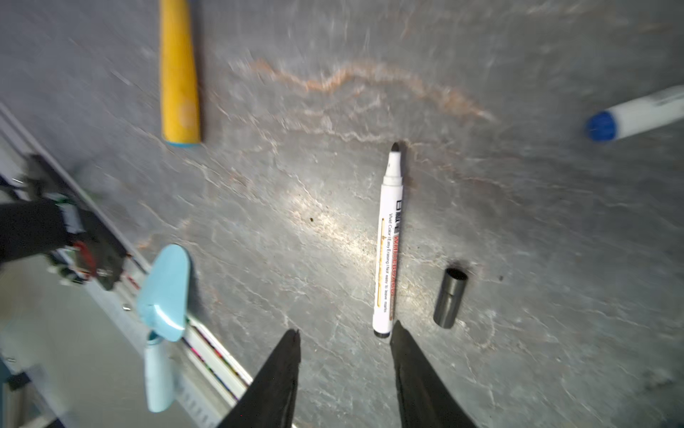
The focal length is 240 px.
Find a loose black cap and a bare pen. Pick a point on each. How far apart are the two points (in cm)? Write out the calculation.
Loose black cap: pixel (451, 298), depth ~ 14.8 cm
Bare pen: pixel (388, 241), depth ~ 15.4 cm
Gap across the image ~ 4.9 cm
Depth gap = 15.4 - 14.8 = 0.6 cm
Straight-line distance = sqrt(gap across the image**2 + depth gap**2) = sqrt(4.9**2 + 0.6**2) = 4.9 cm
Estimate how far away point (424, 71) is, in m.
0.141
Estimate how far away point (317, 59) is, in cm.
16.2
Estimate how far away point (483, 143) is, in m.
0.137
